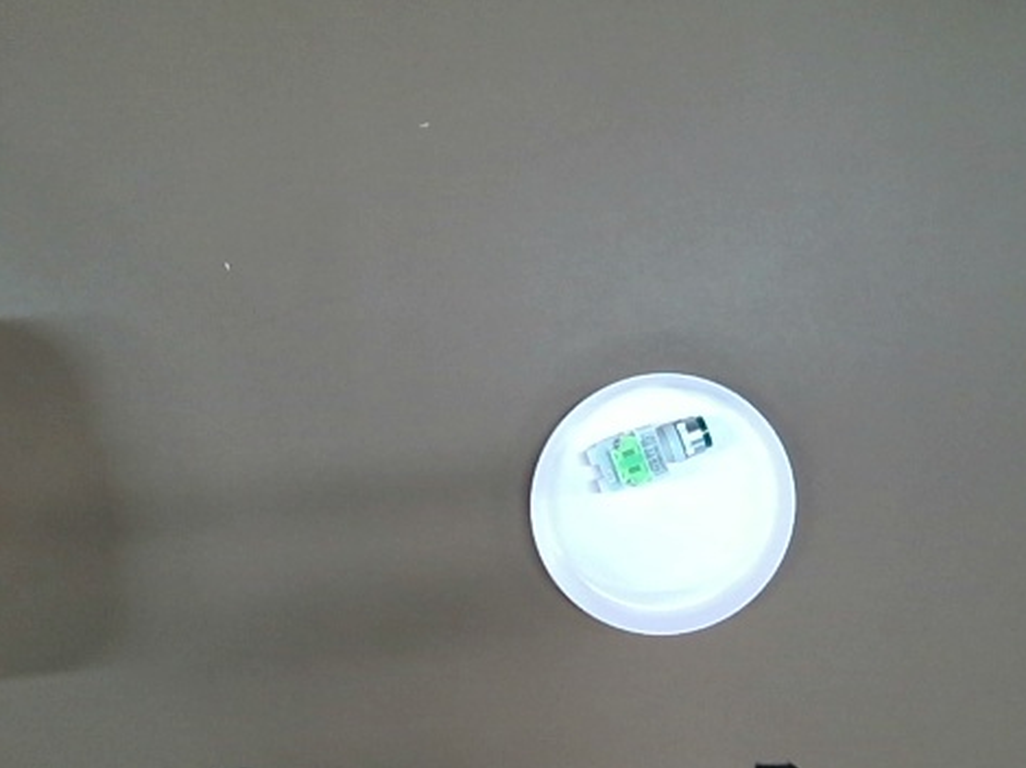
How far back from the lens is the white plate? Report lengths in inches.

About 24.0 inches.

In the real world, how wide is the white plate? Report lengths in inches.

About 7.3 inches.

